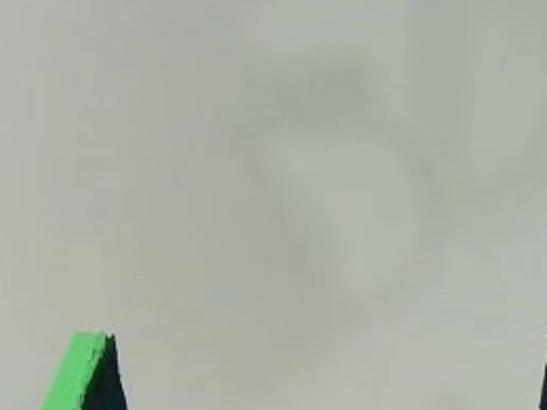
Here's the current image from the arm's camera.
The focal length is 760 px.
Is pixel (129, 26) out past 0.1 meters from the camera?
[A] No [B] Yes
[B] Yes
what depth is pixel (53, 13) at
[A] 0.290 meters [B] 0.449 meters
[A] 0.290 meters
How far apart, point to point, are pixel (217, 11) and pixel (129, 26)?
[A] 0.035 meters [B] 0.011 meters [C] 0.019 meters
[A] 0.035 meters
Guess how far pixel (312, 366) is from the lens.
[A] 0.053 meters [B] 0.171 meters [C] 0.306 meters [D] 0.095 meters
[C] 0.306 meters
